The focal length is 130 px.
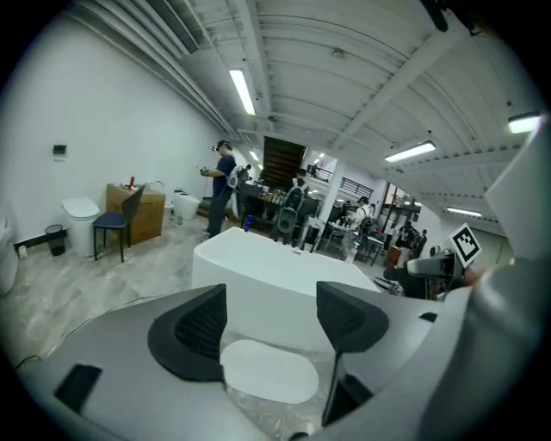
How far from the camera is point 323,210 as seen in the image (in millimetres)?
3319

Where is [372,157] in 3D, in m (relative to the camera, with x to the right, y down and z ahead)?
(2.742, -1.766, 2.797)

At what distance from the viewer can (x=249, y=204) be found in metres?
3.06

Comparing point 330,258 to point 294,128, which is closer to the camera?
point 330,258

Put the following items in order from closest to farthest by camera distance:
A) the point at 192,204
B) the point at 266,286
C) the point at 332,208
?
the point at 266,286
the point at 192,204
the point at 332,208

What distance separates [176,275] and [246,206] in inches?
86.22

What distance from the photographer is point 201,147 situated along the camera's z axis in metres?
2.88

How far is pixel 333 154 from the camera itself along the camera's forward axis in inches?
122.75

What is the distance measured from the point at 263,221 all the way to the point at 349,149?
119.85 inches

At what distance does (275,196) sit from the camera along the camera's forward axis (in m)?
3.35

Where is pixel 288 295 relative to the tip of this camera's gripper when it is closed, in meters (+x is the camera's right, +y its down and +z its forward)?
(0.090, 0.357, 0.554)

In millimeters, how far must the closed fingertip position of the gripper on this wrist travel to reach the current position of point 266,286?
634

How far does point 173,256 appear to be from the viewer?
135.3 centimetres

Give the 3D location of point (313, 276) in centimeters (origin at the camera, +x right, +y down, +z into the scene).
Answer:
(31.0, 39.5, 88.6)

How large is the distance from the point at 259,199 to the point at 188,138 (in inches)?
86.55

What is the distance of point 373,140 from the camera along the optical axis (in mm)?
2134

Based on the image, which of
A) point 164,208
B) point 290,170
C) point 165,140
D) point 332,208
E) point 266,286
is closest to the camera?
point 266,286

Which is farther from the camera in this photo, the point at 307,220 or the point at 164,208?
the point at 307,220

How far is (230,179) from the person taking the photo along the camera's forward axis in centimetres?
176.3

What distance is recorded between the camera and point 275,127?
3.04 meters

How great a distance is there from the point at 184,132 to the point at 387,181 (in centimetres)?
564.6

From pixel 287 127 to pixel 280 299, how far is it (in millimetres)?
3709

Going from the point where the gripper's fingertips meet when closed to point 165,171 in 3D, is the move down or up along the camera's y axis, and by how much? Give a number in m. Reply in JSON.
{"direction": "up", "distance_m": 1.067}

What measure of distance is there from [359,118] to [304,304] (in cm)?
276.4

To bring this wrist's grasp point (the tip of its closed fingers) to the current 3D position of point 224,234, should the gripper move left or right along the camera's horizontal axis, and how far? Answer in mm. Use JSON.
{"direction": "left", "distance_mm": 427}

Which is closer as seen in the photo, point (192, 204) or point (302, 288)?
point (302, 288)

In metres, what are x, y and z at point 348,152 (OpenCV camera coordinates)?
(2.114, -1.906, 3.027)
